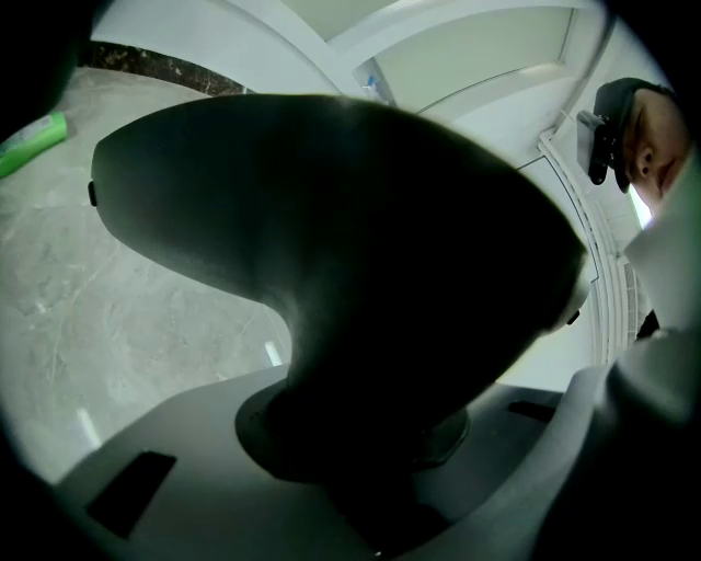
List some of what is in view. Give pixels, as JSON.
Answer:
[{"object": "nozzle", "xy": [330, 253]}]

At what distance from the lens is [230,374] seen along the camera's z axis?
20.1 centimetres

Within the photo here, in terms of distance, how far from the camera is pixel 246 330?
254 millimetres

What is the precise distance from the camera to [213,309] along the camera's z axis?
22.0 centimetres

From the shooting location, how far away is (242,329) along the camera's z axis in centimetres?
24.9

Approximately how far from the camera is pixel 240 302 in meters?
0.263

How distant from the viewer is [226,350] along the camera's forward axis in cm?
21.2

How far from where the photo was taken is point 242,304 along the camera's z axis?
0.266 metres

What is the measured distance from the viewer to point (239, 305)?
26.0cm
